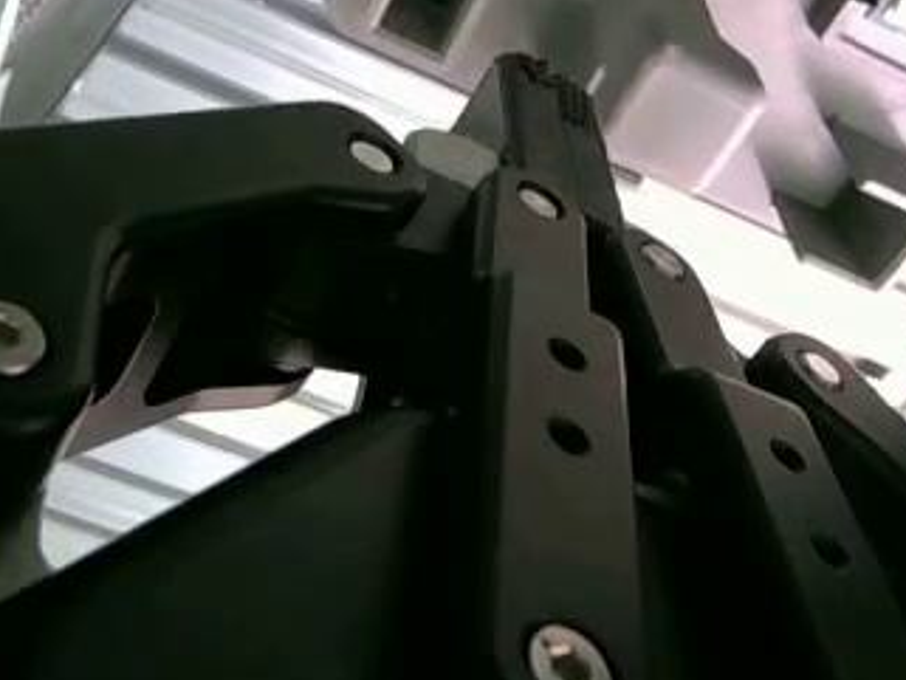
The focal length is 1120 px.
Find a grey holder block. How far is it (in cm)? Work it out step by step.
Position in the image: (865, 232)
Endpoints: (815, 263), (902, 148)
Size in pixels = √((902 − 815)² + (263 − 148)²) = 144 px
True size ≈ 5.0 cm
Distance = focal length × true size ÷ size in pixels = 1120 × 5.0 ÷ 144 = 38.9 cm
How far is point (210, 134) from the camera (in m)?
0.107
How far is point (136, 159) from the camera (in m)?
0.099
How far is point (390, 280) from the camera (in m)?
0.115
